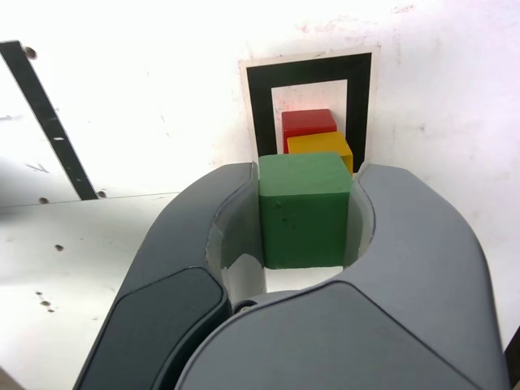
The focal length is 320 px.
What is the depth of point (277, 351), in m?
0.053
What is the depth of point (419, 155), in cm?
28.9
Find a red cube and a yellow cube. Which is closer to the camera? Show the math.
Red cube: pixel (307, 122), depth ≈ 24.5 cm
Yellow cube: pixel (333, 141), depth ≈ 22.1 cm
Depths: 22.1 < 24.5
Answer: yellow cube
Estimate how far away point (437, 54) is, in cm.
24.1
